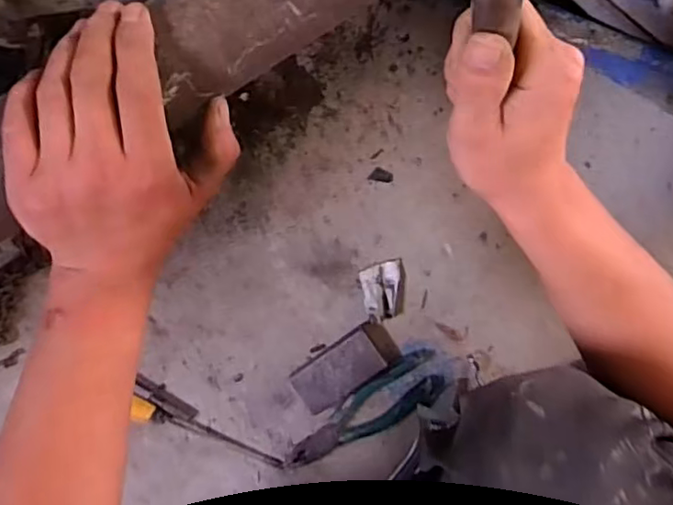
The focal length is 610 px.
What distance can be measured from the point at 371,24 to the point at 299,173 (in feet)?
0.618

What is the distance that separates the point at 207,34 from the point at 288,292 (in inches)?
17.25

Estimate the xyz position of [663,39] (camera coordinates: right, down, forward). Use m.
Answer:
(0.299, -0.195, 0.552)

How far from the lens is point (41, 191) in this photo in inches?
11.96

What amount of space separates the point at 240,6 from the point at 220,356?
1.647 feet

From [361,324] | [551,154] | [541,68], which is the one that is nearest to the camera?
[541,68]

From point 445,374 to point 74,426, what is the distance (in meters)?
0.458

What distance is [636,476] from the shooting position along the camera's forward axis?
29.9 centimetres

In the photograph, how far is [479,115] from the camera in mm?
291

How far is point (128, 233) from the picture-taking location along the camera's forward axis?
324 mm

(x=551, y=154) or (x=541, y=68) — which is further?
(x=551, y=154)

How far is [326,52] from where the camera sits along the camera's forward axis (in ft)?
2.333

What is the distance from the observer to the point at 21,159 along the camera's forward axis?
0.984 feet

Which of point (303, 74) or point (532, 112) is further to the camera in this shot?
point (303, 74)

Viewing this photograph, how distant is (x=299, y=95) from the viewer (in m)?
0.711

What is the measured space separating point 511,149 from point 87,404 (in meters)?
0.265

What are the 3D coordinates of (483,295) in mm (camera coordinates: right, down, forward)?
(172, 50, 710)

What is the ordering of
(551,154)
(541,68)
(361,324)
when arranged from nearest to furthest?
(541,68) < (551,154) < (361,324)

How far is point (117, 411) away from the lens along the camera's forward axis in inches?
13.88

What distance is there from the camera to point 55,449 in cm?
32.4

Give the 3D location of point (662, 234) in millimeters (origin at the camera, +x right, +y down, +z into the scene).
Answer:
(359, -20, 665)

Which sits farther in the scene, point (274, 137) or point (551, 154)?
point (274, 137)

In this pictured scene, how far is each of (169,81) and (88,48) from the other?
0.040 metres
